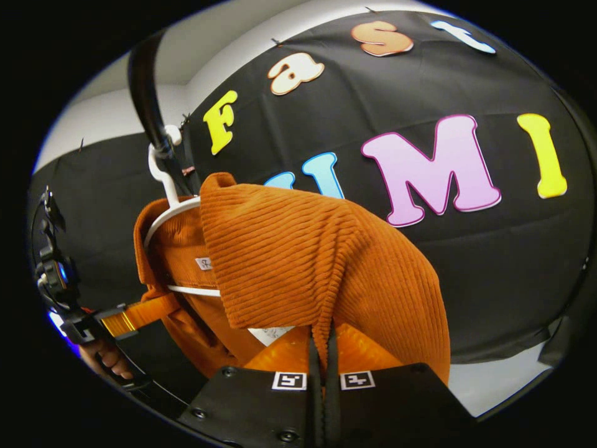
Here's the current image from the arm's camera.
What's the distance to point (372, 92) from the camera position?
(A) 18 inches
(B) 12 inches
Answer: (A) 18 inches
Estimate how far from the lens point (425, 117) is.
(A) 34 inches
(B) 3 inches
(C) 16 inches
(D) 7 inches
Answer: (C) 16 inches
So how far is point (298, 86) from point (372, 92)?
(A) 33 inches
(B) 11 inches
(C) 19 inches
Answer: (B) 11 inches
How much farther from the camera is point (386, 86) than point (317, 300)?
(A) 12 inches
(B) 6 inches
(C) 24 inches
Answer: (A) 12 inches
